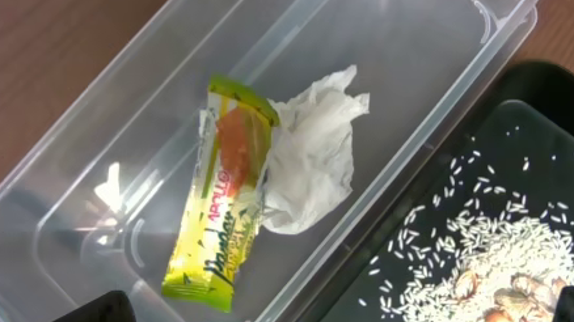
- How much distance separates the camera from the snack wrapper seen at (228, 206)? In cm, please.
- It's 24.4cm away.
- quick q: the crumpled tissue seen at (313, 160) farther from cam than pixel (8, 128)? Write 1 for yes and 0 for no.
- 0
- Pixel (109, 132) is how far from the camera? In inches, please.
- The depth is 9.2in.
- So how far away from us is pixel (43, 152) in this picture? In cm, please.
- 20.9cm, roughly.
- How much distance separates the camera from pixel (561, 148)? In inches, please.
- 10.0in.
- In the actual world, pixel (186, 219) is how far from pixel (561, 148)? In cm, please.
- 23.6cm or so.
